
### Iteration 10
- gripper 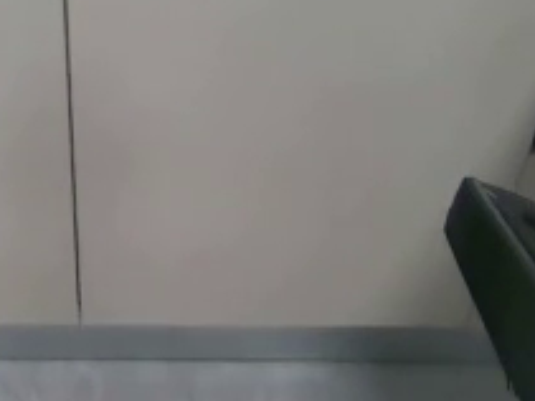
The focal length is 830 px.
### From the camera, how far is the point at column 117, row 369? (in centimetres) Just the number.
97.0

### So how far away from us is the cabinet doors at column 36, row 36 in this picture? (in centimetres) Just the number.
66.0

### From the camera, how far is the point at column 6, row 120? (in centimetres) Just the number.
70.2

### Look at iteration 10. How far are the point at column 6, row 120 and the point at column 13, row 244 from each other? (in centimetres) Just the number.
14.7


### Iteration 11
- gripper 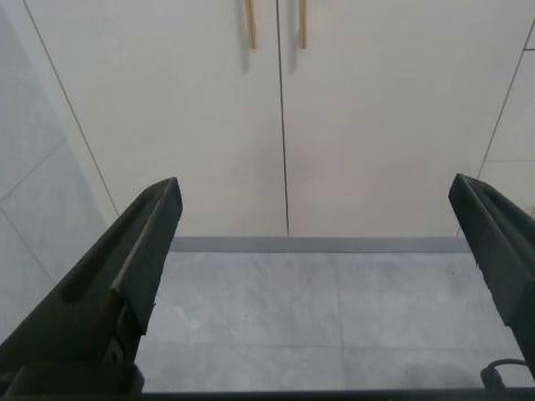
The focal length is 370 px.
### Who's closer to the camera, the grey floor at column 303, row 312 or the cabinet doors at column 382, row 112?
cabinet doors

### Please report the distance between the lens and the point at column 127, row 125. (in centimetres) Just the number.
72.6

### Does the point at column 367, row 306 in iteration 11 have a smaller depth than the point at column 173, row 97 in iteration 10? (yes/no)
no

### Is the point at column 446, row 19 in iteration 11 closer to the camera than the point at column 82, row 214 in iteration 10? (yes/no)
yes


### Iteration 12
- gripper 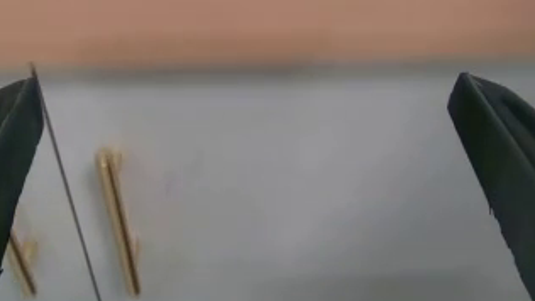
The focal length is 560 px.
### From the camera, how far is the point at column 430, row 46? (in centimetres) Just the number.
29.2

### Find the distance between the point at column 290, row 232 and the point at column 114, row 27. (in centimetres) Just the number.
20.7

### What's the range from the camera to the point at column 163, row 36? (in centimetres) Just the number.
27.9


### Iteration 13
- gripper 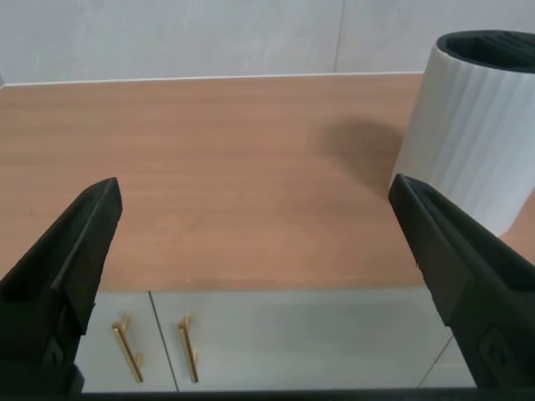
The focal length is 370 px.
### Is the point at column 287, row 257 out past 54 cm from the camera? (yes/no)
no

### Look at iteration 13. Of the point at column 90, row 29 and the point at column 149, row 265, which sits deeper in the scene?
point at column 90, row 29

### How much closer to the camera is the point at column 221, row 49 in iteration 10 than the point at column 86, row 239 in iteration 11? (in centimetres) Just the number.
11.9

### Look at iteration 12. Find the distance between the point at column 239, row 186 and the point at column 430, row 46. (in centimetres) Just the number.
15.1

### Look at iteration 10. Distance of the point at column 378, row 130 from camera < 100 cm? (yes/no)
yes

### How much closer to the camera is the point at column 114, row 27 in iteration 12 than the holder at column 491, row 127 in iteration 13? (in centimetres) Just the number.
8.4

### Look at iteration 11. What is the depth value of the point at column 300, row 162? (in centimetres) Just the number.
75.9

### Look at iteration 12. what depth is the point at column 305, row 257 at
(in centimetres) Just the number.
44.1

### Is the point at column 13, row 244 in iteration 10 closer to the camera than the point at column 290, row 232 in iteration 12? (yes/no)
no

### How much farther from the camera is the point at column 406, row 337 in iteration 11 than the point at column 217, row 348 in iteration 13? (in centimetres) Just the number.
30.4

